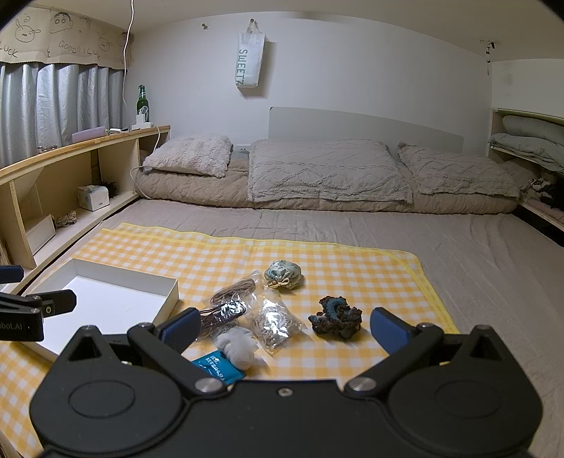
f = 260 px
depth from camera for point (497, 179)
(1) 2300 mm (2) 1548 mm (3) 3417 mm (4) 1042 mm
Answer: 4
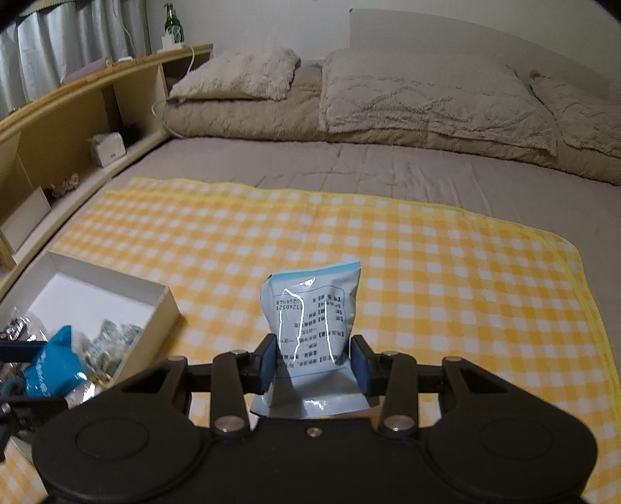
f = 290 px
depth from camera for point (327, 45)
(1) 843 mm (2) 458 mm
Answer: 1
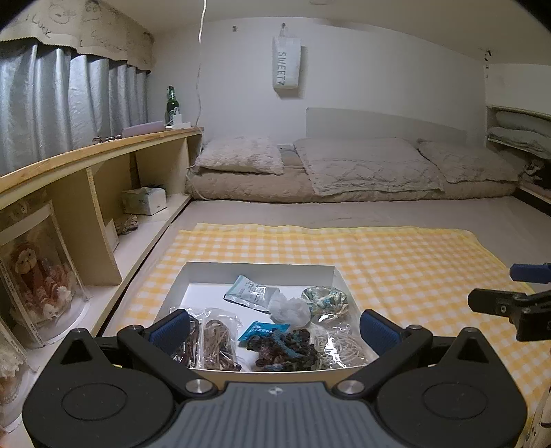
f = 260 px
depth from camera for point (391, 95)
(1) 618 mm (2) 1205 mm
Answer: 2
